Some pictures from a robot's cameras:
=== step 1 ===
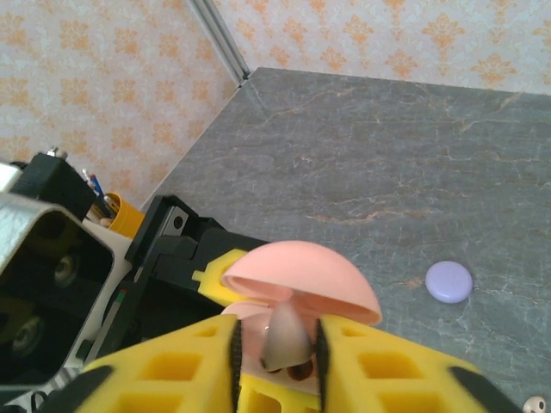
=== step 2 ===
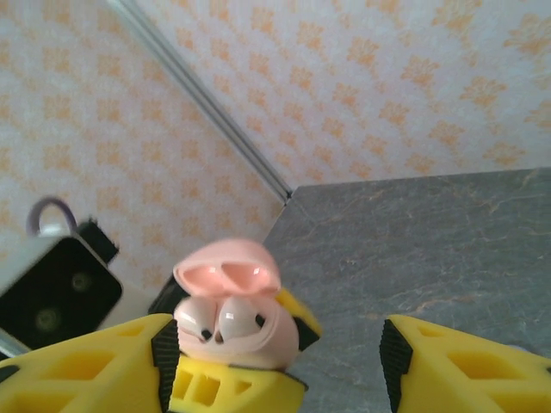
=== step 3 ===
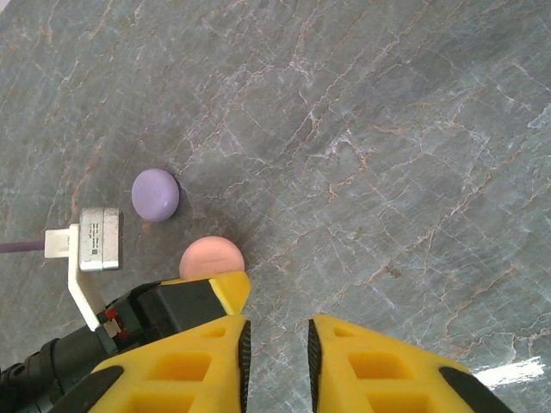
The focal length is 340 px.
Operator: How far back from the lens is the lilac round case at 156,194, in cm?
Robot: 30.0 cm.
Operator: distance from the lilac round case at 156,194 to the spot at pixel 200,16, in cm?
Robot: 16.4 cm.
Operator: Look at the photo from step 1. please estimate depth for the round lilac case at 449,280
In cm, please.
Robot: 38.2 cm.
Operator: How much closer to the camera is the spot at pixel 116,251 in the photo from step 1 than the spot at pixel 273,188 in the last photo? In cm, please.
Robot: 13.4 cm.
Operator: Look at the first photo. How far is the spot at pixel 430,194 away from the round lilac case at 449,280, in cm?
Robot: 13.5 cm.
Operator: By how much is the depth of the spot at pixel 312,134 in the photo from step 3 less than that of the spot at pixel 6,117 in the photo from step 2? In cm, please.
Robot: 34.0 cm.
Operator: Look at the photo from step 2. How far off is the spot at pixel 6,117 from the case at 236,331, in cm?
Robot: 70.8 cm.
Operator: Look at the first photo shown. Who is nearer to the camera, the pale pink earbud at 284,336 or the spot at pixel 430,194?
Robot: The pale pink earbud at 284,336.
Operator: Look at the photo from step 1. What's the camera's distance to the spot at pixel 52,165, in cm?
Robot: 9.6 cm.
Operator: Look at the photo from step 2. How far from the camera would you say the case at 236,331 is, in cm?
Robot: 11.2 cm.
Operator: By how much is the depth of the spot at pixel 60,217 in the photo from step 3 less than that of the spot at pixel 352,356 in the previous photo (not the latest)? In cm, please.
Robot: 11.8 cm.
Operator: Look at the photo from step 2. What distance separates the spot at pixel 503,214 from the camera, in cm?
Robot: 51.6 cm.
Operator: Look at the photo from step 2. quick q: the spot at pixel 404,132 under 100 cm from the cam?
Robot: Yes.
